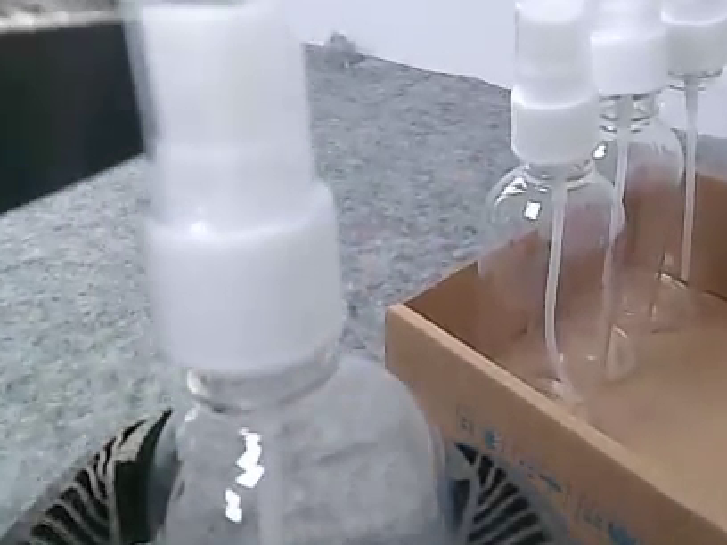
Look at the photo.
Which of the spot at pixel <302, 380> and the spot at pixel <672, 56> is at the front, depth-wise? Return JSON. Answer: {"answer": "spot at pixel <302, 380>"}
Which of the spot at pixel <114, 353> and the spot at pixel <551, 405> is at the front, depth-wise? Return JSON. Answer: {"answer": "spot at pixel <551, 405>"}
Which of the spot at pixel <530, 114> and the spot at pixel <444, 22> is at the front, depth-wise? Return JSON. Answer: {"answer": "spot at pixel <530, 114>"}
